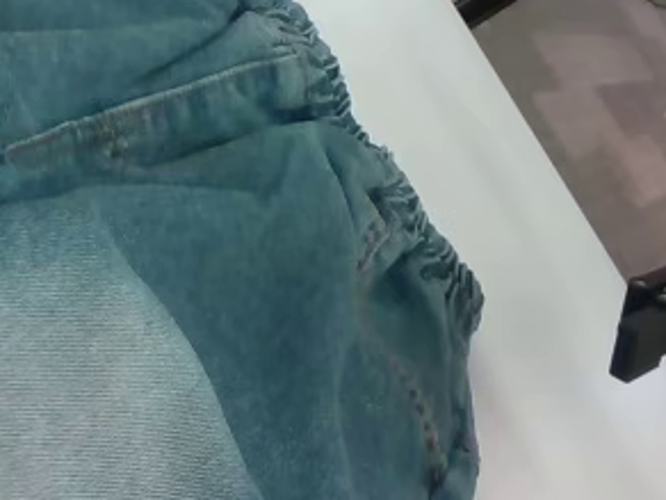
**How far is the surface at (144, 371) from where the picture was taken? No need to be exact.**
Roughly 37 centimeters from the viewpoint.

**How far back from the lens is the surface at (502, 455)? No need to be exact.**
It's 57 centimeters away.

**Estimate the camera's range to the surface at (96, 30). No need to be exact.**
It's 45 centimeters away.

